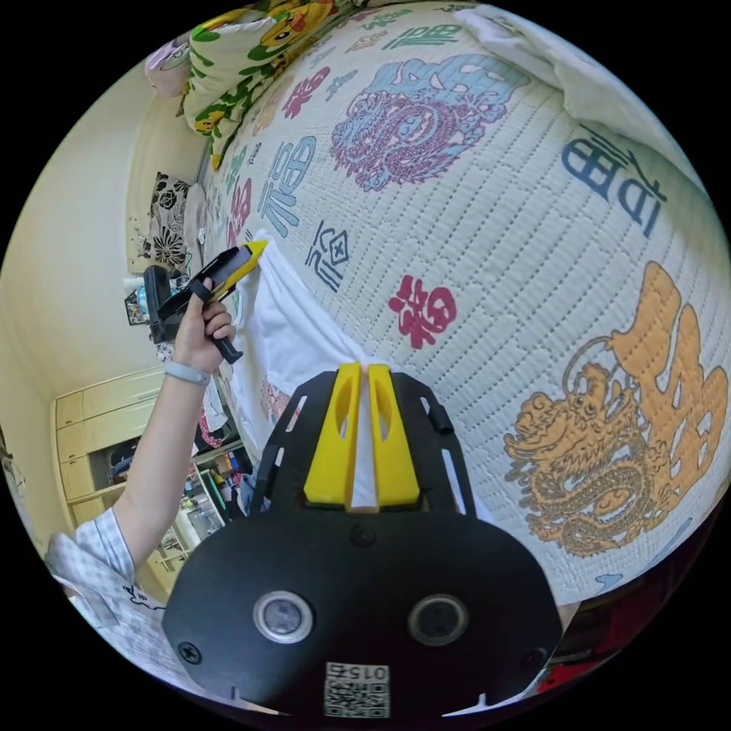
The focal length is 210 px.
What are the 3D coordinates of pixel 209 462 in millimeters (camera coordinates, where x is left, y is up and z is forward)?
(1638, -949, 1743)

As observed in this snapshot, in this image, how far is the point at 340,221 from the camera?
15.4 centimetres

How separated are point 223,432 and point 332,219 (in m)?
1.605

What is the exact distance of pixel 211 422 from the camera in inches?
45.34

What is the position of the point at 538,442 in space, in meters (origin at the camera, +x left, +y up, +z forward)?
(-0.098, -0.041, 0.095)

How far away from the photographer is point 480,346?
110mm

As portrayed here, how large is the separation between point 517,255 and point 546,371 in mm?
61

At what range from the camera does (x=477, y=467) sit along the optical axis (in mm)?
126

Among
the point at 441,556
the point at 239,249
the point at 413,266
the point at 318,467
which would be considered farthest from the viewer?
the point at 239,249

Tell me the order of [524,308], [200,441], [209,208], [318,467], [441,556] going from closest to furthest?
[441,556] < [318,467] < [524,308] < [209,208] < [200,441]

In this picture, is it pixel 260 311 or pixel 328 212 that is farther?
pixel 260 311

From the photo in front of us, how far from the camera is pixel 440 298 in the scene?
119mm

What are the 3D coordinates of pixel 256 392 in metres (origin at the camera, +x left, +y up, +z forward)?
(0.232, -0.046, 0.416)

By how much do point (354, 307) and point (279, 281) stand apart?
0.129 meters

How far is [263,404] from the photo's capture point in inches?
16.00

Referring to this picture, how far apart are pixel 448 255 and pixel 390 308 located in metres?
0.053

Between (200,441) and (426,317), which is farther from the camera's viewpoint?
(200,441)

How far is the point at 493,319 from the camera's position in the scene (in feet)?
0.332

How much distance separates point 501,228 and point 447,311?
0.186 ft

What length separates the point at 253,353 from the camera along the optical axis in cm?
37.0

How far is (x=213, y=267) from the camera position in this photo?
0.225 meters

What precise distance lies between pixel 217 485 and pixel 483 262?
2641mm

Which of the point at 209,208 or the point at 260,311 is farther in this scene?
the point at 209,208
